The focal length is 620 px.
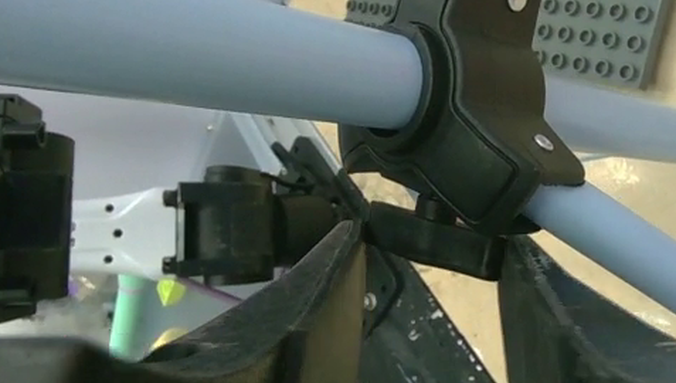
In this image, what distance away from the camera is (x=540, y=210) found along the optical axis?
0.374ft

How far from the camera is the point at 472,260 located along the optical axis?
126 millimetres

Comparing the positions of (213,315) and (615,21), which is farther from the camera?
(213,315)

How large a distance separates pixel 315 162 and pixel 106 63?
495 mm

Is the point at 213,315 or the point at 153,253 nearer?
the point at 153,253

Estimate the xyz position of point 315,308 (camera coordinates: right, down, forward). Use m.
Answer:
(-0.003, 0.017, 0.093)

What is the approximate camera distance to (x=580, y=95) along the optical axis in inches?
5.81

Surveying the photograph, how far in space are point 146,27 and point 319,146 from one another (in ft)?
1.643

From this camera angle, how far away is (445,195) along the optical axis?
11.6 cm

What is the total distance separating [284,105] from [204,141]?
28.15 inches

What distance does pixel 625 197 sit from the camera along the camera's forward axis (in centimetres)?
33.4

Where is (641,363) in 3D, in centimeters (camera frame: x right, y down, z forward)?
(3.5, 2.0, 6.8)

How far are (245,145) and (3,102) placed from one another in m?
0.471

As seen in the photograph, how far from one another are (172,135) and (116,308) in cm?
30.1

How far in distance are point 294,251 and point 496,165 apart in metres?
0.410

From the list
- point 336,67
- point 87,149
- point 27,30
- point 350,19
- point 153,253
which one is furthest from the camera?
point 87,149

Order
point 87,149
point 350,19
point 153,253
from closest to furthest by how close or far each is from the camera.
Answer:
point 153,253 → point 350,19 → point 87,149

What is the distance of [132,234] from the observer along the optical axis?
0.442 m

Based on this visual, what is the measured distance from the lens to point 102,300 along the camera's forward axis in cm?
93.0

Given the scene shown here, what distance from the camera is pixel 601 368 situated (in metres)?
0.068

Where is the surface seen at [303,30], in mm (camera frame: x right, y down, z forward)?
(-5, -26, 101)

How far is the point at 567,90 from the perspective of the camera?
5.70 inches
